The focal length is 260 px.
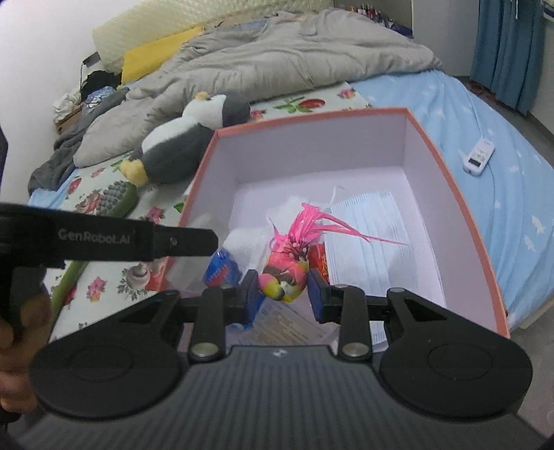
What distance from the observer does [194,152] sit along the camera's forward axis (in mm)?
471

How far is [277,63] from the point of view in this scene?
0.62 meters

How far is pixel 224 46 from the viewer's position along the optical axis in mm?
835

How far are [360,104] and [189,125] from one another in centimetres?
40.5

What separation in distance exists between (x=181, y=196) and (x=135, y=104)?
56.6 cm

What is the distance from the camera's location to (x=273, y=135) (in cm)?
39.0

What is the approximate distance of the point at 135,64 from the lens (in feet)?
4.36

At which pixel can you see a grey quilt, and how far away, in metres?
(277, 59), 0.628 metres

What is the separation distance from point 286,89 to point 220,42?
463 mm

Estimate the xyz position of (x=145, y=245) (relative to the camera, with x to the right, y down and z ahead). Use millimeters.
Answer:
(-65, 15, 109)

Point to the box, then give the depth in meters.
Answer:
(457,195), 0.226 meters

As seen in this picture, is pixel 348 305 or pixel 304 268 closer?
pixel 348 305

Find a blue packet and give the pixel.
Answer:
(221, 266)

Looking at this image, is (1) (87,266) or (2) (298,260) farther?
(1) (87,266)

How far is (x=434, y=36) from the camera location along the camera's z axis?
4.288 ft

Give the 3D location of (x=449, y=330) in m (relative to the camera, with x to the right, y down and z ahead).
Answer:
(0.047, 0.033, 0.055)

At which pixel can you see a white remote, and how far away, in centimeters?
[479,155], 38.8 centimeters

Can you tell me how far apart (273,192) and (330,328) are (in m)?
0.26

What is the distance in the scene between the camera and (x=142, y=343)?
53 mm

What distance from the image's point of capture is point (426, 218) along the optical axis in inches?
12.87

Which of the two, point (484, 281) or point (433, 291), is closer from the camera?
point (484, 281)
